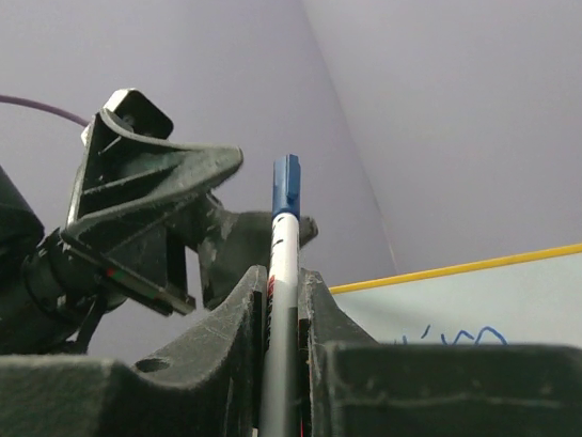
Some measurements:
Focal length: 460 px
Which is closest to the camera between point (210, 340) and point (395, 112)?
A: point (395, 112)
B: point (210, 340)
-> B: point (210, 340)
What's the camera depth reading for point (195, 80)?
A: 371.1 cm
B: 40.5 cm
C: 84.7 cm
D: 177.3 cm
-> C: 84.7 cm
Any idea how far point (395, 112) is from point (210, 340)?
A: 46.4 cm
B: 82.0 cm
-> B: 82.0 cm
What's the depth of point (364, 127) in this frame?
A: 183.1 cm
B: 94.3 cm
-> B: 94.3 cm
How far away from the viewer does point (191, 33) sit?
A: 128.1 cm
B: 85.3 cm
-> B: 85.3 cm
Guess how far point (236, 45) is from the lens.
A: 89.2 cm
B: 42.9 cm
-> A: 89.2 cm
